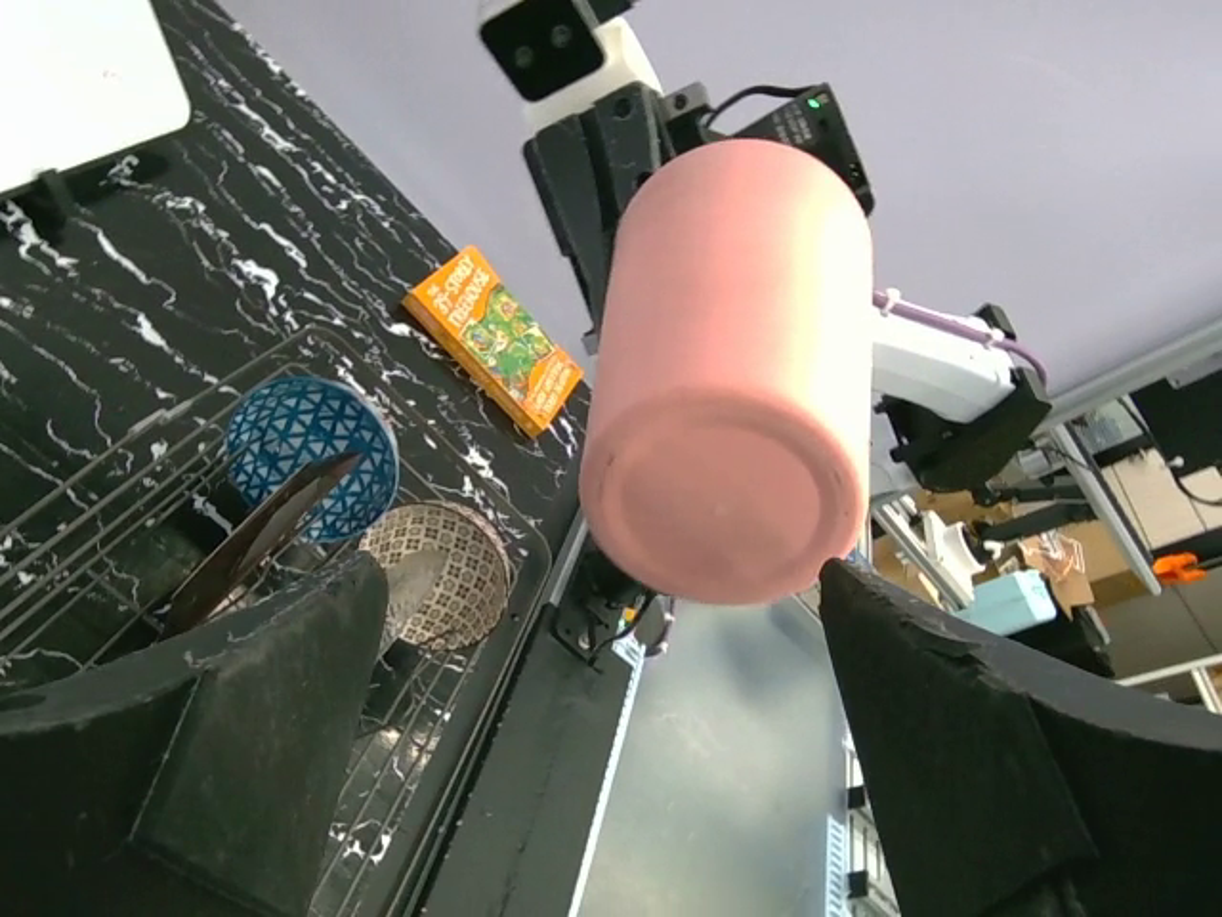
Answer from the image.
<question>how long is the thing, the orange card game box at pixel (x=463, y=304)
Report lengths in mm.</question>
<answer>199</answer>
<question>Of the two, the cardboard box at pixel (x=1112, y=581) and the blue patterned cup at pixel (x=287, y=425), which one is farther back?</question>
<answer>cardboard box</answer>
